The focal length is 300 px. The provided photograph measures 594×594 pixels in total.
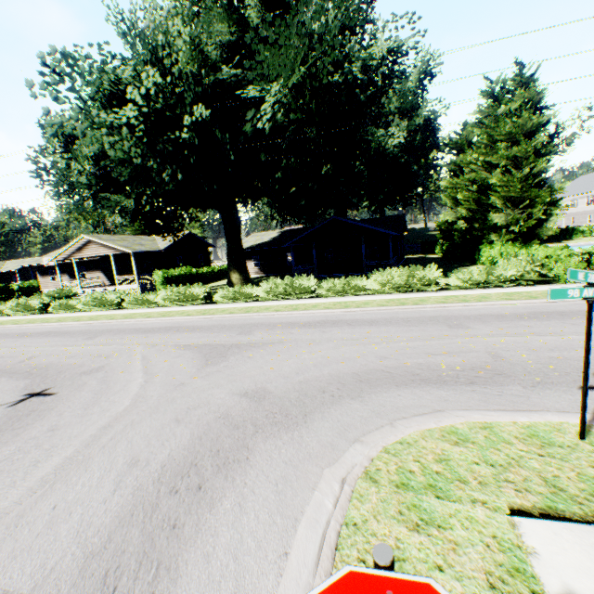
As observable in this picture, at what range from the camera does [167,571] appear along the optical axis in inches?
127

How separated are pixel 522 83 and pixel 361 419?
5616cm

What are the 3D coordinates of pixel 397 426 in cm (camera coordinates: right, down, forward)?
(177, 228, 523)

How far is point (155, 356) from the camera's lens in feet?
34.2

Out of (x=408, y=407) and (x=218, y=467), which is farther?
(x=408, y=407)

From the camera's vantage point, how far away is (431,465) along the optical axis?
4.18 meters

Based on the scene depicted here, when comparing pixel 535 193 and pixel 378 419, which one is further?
pixel 535 193

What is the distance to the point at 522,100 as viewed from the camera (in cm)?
4103

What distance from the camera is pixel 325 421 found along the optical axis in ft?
18.4

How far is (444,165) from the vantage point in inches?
1521

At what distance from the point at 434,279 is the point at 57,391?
16679mm

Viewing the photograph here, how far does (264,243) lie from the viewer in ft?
125

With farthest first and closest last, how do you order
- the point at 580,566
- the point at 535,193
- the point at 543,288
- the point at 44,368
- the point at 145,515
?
the point at 535,193 → the point at 543,288 → the point at 44,368 → the point at 145,515 → the point at 580,566

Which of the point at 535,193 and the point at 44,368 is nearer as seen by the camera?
the point at 44,368

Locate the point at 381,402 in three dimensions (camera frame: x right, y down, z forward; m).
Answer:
(1.73, 2.15, 6.05)

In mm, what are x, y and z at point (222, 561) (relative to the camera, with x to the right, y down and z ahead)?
(-821, 2912, 3264)

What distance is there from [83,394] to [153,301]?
1401cm

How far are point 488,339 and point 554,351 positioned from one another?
1554 mm

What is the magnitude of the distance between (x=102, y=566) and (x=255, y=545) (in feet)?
5.67

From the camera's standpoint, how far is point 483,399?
19.1 feet

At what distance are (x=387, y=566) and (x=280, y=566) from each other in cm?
319

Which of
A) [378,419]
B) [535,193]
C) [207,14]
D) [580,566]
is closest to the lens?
[580,566]

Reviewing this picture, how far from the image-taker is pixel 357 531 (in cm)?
334
